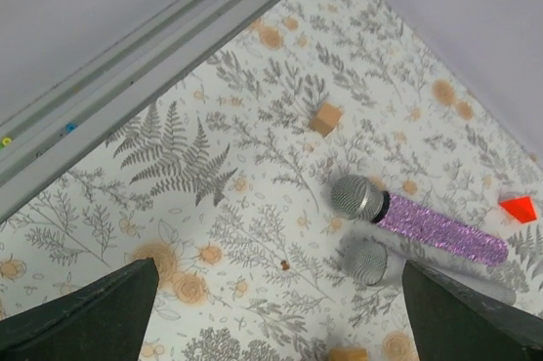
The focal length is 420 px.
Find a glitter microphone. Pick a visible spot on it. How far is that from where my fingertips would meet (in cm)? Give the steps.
Where the fingertips would meet: at (278, 269), depth ≈ 14.9 cm
Glitter microphone: at (366, 204), depth ≈ 44.3 cm
Forward = object depth - fingertip depth = 44.3 - 14.9 = 29.4 cm
Right of the fingertips ≈ 8.9 cm
Down from the fingertips ≈ -3.1 cm
Straight-line distance = sqrt(forward^2 + right^2 + down^2) = sqrt(29.4^2 + 8.9^2 + (-3.1)^2) = 30.9 cm
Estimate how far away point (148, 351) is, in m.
0.38
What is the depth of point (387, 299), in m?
0.48
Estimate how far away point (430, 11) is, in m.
0.57
